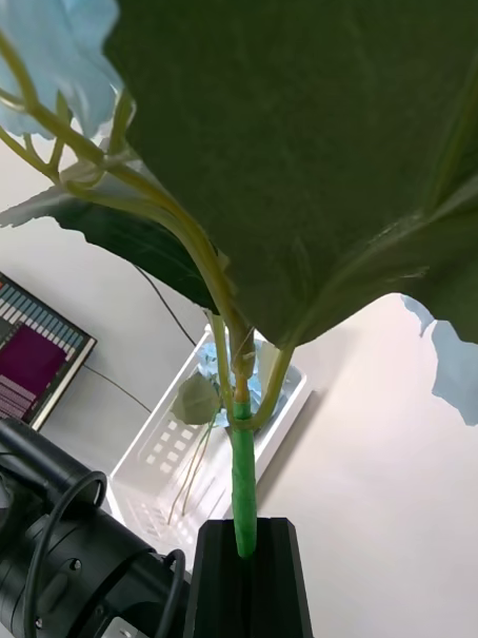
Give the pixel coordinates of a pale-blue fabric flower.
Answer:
(239, 494)

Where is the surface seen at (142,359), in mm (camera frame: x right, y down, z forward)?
(-530, 221, 2278)

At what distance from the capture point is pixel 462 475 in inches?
16.16

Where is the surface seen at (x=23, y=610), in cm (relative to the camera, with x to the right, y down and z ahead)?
(-12.1, 16.3, 22.7)

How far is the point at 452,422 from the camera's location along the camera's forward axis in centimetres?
45.4

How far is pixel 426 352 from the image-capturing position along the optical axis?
0.538 m

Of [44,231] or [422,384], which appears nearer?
[422,384]

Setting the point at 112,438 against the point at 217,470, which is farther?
the point at 112,438

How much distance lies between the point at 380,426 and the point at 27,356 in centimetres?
181.8

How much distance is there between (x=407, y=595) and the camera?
0.380 m

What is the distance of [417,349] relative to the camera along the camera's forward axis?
0.554m

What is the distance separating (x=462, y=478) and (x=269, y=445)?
0.268 metres

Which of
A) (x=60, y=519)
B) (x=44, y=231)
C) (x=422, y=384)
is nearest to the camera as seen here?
(x=60, y=519)

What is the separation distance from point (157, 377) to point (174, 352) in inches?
6.46

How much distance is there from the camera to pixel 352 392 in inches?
23.43

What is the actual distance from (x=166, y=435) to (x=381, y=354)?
17.25 inches

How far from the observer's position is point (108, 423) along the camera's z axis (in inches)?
85.94

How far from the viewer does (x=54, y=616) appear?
9.16 inches
